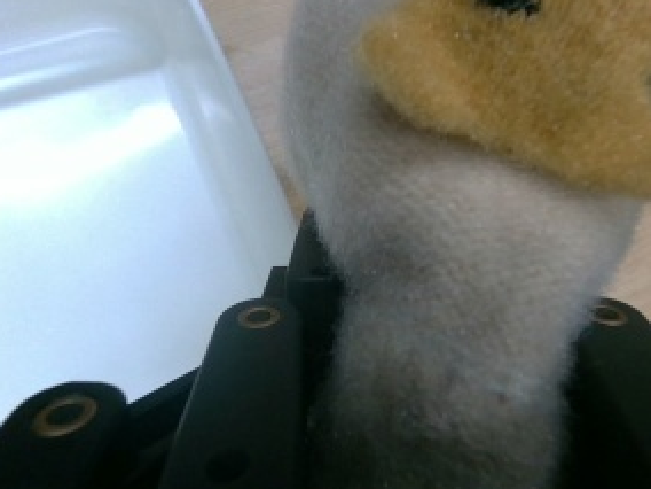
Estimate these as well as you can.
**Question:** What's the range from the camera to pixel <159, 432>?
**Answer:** 0.073 meters.

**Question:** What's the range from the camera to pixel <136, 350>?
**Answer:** 0.231 meters.

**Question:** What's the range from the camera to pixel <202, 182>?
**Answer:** 0.246 meters.

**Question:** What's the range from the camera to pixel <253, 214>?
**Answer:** 0.247 meters.

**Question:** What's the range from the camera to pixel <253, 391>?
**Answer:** 0.063 meters.

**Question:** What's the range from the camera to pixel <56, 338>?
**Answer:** 0.228 meters.

